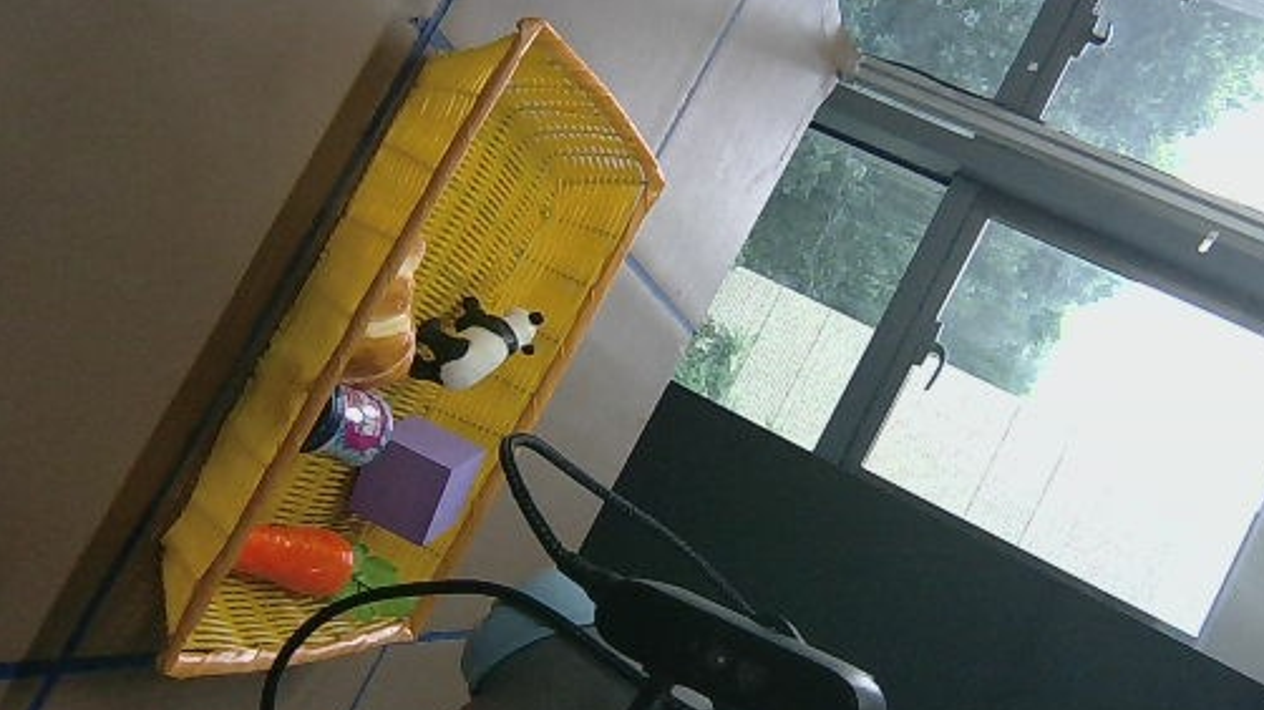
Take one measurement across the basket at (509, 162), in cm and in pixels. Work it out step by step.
Actual size ≈ 40.5 cm
Opposite edges: (240, 671), (581, 62)
Size in pixels = √((581 - 240)² + (671 - 62)²) = 698 px
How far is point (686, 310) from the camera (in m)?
1.379
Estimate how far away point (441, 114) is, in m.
0.641
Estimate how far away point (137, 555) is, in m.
0.641
